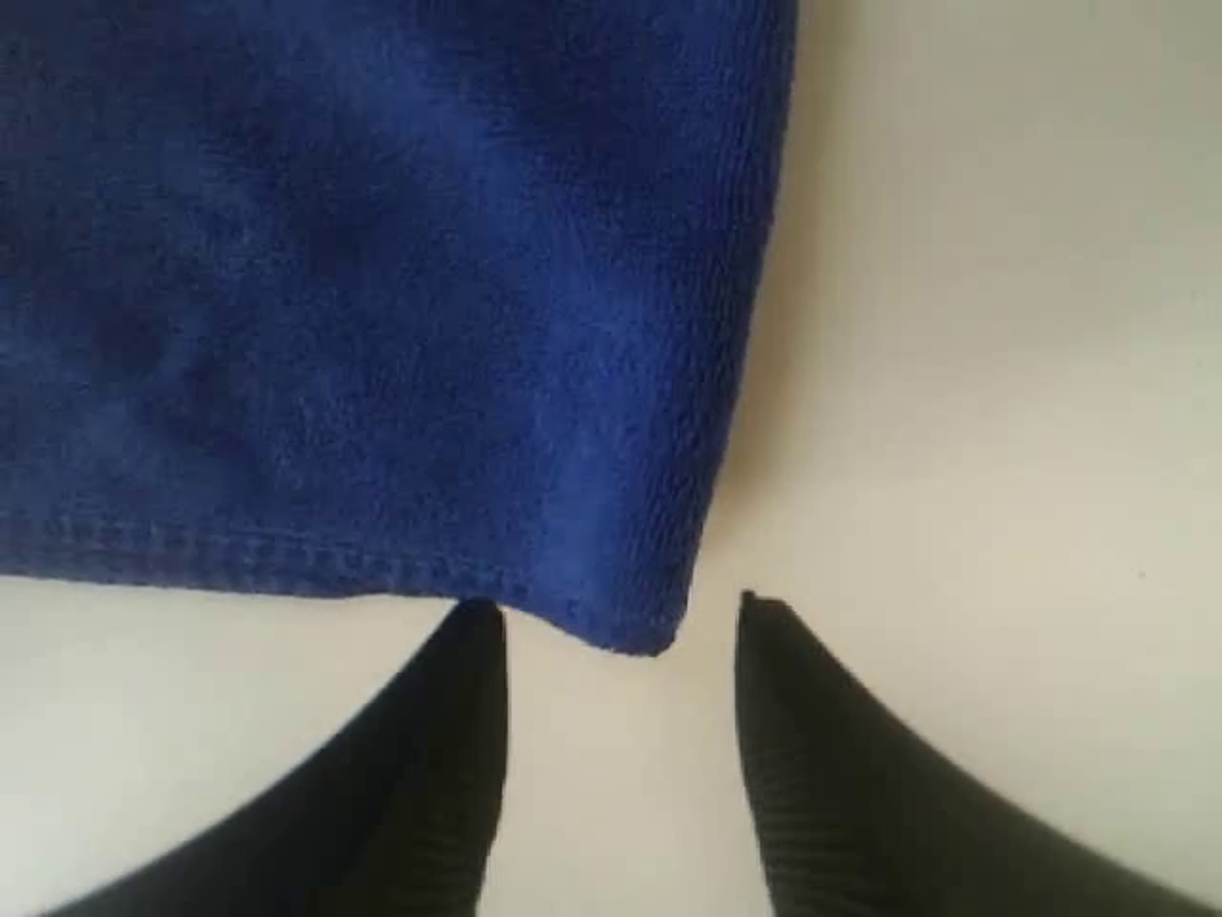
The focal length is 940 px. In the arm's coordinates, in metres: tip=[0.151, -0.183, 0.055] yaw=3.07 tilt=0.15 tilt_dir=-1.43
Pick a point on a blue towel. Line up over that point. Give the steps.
Blue towel: at (379, 281)
Going straight down, the gripper lands at: (623, 581)
Offset right in the picture ≈ -0.037 m
Offset up in the picture ≈ 0.045 m
Picture right, in the arm's axes = (cos(yaw), sin(yaw)) = (cos(3.07), sin(3.07)) = (-0.997, 0.072)
Picture up, in the arm's axes = (-sin(yaw), cos(yaw)) = (-0.072, -0.997)
Move = offset right × picture right + offset up × picture up = -0.037 × (-0.997, 0.072) + 0.045 × (-0.072, -0.997) = (0.034, -0.048) m
Target = tip + move = (0.151, -0.183) + (0.034, -0.048) = (0.185, -0.231) m
Length of the move = √(0.034² + (-0.048)²) = 0.059 m
Already lined up (within 0.02 m)? 0.059 ≥ 0.02, so no
